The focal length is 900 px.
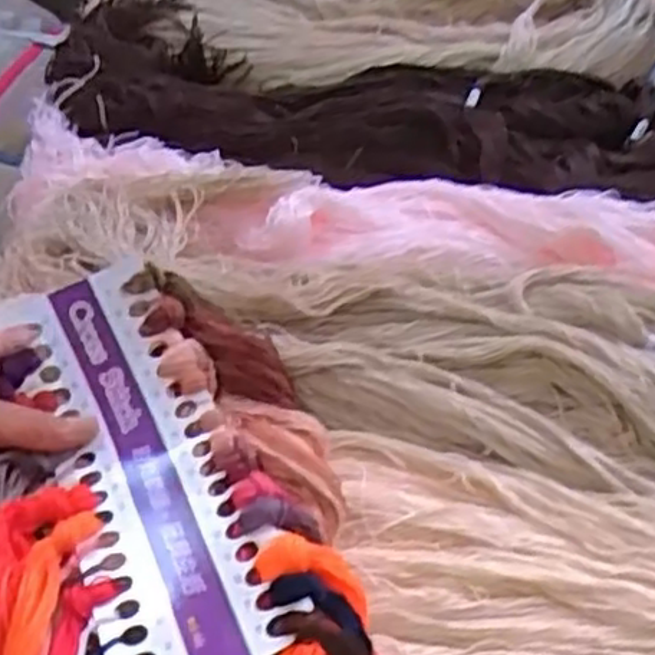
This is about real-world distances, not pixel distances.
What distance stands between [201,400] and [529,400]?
17.4 centimetres

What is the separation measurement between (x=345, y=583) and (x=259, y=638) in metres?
0.043

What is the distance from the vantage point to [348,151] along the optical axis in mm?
630

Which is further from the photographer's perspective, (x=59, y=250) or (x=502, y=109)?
(x=502, y=109)

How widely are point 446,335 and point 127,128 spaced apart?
0.282 meters

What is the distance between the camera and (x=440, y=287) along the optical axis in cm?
52.5

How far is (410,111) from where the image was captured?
642 millimetres

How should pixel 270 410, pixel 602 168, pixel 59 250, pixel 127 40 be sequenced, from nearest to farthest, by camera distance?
pixel 270 410, pixel 59 250, pixel 602 168, pixel 127 40

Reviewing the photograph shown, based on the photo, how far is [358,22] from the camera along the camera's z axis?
69.5cm

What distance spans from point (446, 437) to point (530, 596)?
0.087 m

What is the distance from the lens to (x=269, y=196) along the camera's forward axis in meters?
0.565

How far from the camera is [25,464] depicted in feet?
1.469

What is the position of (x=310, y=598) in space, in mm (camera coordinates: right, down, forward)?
(-7, 112, 374)

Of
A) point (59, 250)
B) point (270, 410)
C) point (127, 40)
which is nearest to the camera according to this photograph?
point (270, 410)

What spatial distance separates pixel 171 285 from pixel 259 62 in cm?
25.6

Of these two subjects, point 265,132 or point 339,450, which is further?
point 265,132

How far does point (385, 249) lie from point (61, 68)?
29.9cm

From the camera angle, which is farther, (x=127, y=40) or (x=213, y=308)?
(x=127, y=40)

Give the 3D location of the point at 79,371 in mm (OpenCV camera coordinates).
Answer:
(-130, 23, 476)

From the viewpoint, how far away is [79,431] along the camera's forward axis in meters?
0.459

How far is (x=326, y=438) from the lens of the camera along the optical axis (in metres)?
0.455

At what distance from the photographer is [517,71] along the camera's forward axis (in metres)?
0.671

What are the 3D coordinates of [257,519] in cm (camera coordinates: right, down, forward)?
(-3.1, 8.6, 40.7)
